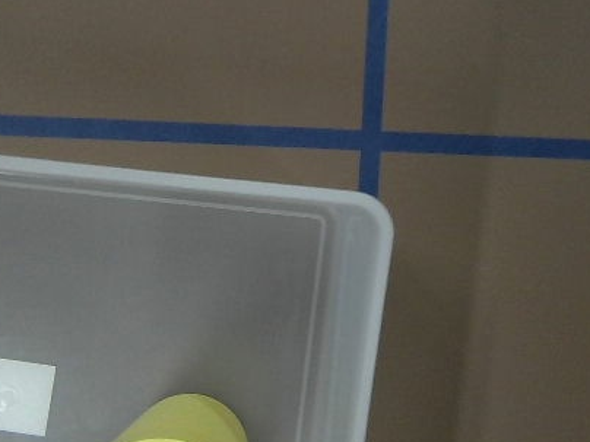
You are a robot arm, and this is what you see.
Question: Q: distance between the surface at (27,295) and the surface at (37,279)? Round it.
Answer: 0.01 m

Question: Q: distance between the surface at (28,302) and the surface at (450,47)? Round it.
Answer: 0.24 m

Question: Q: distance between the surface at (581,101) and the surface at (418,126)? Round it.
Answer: 0.08 m

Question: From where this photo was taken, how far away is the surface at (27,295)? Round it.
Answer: 0.33 m

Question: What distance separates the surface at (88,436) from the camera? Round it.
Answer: 0.34 m

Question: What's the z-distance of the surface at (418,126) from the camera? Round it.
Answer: 0.33 m

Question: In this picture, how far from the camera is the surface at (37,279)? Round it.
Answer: 0.33 m

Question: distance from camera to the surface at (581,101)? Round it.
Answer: 0.33 m

